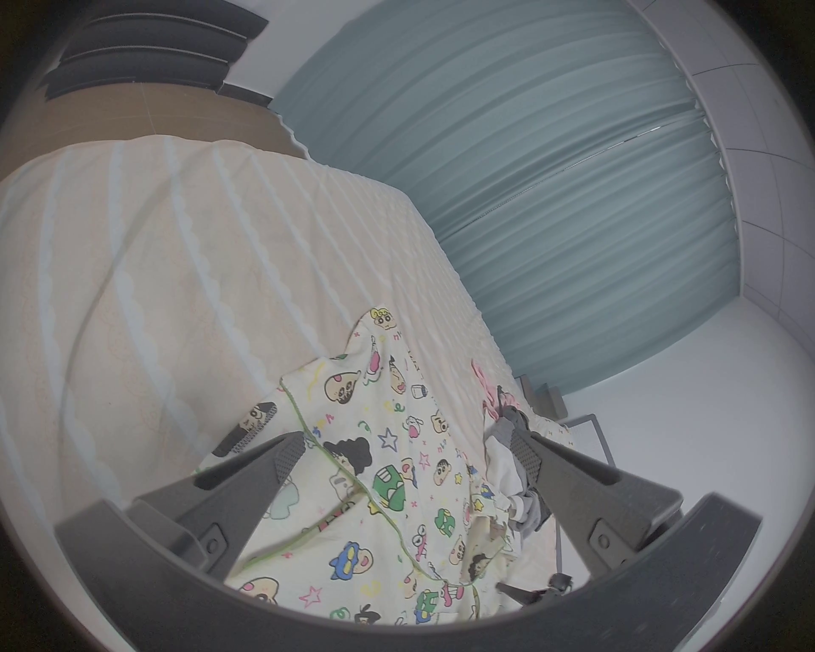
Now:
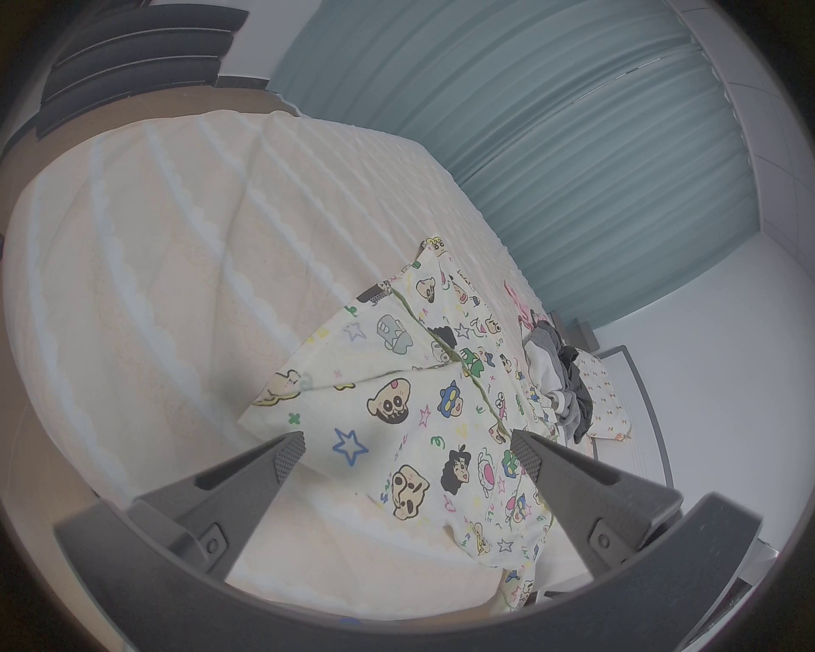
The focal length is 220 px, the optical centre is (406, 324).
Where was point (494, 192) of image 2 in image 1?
[476, 252]
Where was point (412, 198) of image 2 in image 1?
[371, 265]
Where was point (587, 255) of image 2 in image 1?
[563, 322]
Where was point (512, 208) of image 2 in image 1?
[492, 270]
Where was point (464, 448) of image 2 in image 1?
[367, 608]
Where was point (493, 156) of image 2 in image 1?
[479, 215]
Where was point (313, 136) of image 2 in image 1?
[256, 178]
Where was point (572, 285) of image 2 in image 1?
[546, 350]
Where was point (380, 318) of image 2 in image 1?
hidden
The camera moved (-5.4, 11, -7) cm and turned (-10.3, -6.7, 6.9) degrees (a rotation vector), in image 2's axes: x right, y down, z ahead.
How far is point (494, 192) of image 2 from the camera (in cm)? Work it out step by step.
In image 1: (476, 252)
Lens distortion: too large to triangulate
Depth ≈ 121.9 cm
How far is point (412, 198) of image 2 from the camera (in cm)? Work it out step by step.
In image 1: (371, 265)
Lens distortion: too large to triangulate
Depth ≈ 46.9 cm
